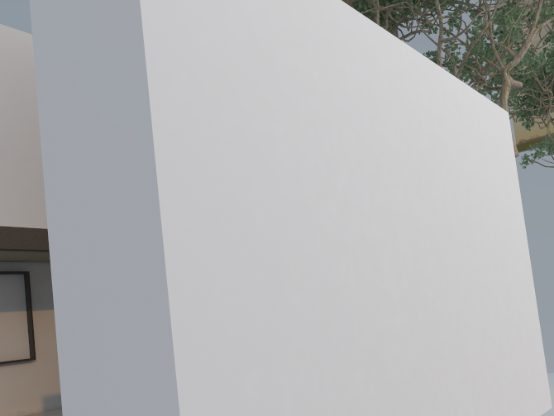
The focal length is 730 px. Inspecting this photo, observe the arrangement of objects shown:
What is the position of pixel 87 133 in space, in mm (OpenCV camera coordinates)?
(-595, -232, 2358)

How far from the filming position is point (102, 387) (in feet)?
7.38

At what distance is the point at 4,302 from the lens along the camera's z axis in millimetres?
10504

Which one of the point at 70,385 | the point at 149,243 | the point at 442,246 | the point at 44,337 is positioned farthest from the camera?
the point at 44,337

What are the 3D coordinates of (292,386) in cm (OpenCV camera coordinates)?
(5, 63, 257)

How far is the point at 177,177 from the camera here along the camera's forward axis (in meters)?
2.26

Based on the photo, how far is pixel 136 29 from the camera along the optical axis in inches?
89.3

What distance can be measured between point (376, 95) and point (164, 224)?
5.90ft

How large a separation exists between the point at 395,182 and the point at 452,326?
3.05 feet

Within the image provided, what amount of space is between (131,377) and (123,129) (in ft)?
2.45

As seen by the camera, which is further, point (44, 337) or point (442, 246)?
point (44, 337)

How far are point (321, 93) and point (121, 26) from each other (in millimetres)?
1078

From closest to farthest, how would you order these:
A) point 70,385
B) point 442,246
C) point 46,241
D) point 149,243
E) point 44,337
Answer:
1. point 149,243
2. point 70,385
3. point 442,246
4. point 46,241
5. point 44,337

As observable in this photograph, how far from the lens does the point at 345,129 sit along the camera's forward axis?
3.28m

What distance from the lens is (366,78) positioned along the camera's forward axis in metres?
3.58

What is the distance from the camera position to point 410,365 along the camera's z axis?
3.42 meters

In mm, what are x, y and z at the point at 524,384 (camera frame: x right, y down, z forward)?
(1726, 1233, 4939)

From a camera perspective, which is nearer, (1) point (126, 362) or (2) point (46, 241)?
(1) point (126, 362)

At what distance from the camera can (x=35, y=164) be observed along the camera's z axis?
37.6ft

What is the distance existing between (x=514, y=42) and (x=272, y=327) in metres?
10.5

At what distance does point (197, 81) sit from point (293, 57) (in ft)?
2.27

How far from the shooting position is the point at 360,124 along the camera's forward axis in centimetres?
343
